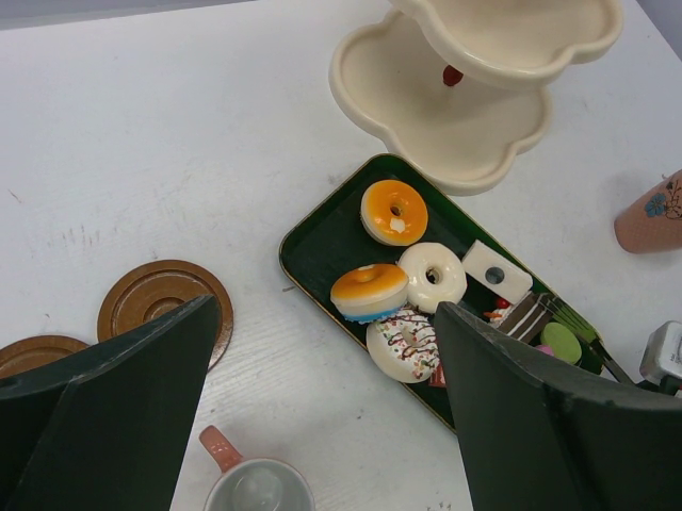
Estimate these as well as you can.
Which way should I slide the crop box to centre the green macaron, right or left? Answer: right
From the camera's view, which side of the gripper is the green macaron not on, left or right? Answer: left
